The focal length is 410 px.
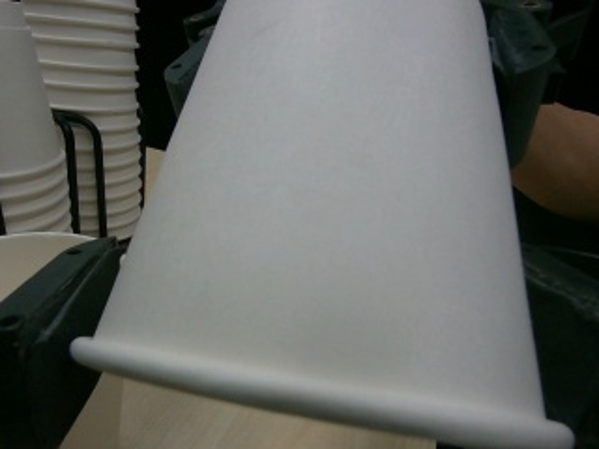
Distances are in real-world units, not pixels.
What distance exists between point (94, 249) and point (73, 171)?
23.0cm

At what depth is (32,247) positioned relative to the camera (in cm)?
17.0

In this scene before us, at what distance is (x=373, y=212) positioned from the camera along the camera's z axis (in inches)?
2.12

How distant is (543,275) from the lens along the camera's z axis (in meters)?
0.070

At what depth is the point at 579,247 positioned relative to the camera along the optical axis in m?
0.345

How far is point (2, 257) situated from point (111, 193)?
0.529ft

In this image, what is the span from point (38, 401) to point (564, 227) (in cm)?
40.6

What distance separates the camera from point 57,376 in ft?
0.209

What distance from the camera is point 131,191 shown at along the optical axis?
338 millimetres

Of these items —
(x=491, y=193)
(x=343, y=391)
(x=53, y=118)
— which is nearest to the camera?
(x=343, y=391)

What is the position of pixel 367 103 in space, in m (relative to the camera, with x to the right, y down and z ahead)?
(0.010, -0.018, 0.061)

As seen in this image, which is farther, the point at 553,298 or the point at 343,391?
the point at 553,298

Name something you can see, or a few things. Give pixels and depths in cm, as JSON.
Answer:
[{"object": "cup", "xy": [334, 204], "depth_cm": 5.4}]

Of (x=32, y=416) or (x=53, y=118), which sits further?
(x=53, y=118)

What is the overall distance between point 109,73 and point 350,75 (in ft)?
0.917

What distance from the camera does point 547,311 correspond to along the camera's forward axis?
6.9 centimetres

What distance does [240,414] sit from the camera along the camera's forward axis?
0.758 feet

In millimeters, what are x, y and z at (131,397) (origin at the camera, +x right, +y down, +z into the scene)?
(-98, 101, 228)
